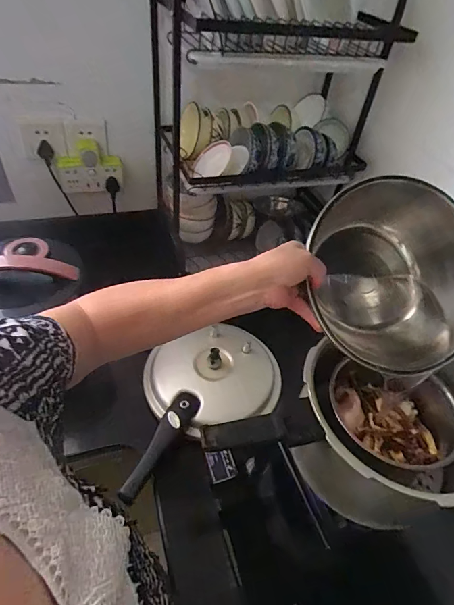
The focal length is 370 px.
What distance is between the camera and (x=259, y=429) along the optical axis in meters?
0.463

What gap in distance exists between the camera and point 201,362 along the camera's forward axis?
28.25 inches

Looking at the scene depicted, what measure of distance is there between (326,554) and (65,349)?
640 mm

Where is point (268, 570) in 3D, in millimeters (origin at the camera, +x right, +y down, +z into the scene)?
(78, 503, 700)

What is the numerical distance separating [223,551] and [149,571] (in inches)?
19.25

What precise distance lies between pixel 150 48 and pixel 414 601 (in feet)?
3.647

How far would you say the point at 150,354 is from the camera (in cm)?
73.2

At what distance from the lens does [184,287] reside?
1.374 ft

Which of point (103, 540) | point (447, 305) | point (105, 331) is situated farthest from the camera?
point (447, 305)

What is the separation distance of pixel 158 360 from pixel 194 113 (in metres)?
0.506

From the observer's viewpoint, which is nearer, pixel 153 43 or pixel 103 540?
pixel 103 540

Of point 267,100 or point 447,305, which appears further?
point 267,100

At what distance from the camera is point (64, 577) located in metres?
0.228

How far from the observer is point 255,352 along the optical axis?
2.442ft

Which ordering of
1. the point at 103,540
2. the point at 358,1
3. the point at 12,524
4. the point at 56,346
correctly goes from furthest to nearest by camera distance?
the point at 358,1 > the point at 56,346 > the point at 103,540 > the point at 12,524

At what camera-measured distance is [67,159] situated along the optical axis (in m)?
0.787

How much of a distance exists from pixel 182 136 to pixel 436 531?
2.911 feet

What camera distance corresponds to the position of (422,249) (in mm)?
493

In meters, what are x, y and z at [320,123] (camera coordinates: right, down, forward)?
(0.209, -0.399, 0.835)

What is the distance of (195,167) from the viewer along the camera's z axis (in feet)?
2.474

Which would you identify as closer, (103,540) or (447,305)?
(103,540)

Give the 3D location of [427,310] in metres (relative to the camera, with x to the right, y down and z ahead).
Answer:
(0.282, 0.012, 0.524)

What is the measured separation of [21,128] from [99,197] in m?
0.194
